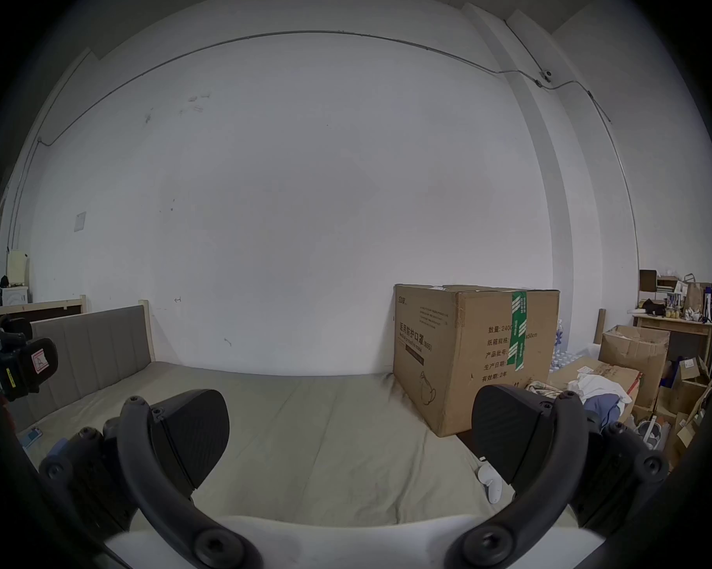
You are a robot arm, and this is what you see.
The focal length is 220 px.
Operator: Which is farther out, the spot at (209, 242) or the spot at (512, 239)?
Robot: the spot at (512, 239)
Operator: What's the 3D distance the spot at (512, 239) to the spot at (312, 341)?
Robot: 146.7 cm
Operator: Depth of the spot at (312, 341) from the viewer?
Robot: 113.8 cm
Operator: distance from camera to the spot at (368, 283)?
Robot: 116.5 cm
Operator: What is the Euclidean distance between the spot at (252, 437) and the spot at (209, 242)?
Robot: 99.9 cm
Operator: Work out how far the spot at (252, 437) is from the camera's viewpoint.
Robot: 56.3 cm
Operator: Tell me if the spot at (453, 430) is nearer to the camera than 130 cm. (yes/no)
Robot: yes
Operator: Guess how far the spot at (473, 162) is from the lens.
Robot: 121.9 cm
